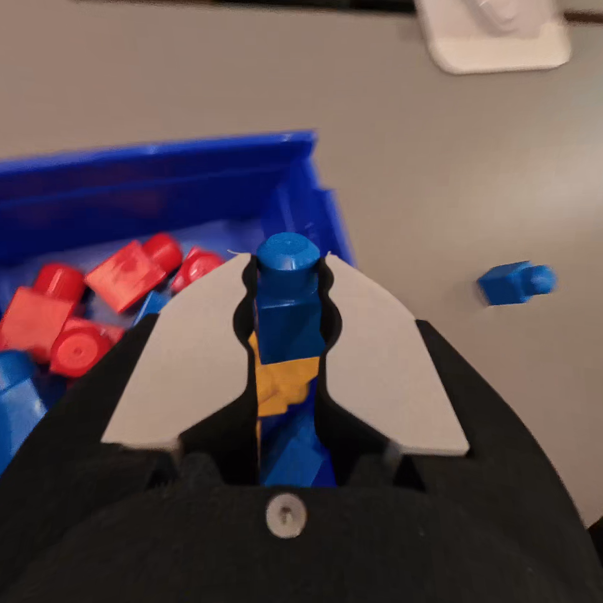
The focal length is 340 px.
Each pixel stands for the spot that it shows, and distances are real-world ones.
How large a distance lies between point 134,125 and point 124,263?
118 millimetres

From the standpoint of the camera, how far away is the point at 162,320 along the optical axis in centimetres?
8.9

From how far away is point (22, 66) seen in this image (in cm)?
22.2

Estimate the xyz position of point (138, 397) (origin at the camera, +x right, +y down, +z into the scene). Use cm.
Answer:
(-3.5, 2.0, 7.0)

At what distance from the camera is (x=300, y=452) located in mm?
242

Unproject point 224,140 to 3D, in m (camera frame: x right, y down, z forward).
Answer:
(-0.040, -0.083, 0.165)

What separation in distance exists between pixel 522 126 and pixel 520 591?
0.49 m

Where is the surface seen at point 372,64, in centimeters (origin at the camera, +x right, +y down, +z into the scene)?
(7.0, -24.1, 32.8)

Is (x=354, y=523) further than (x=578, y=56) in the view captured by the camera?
No

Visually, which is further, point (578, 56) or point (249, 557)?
point (578, 56)

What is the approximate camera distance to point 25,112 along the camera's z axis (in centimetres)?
22.1

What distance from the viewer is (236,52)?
27.8 centimetres

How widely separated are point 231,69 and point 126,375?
0.30 m

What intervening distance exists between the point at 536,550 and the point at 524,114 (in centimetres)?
49.5

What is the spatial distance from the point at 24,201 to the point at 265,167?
0.412 feet

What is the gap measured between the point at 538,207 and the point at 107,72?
0.46m

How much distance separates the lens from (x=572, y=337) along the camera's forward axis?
0.40 m

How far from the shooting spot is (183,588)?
0.144 ft

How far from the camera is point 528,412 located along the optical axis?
0.37 metres

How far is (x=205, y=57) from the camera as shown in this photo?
268 millimetres
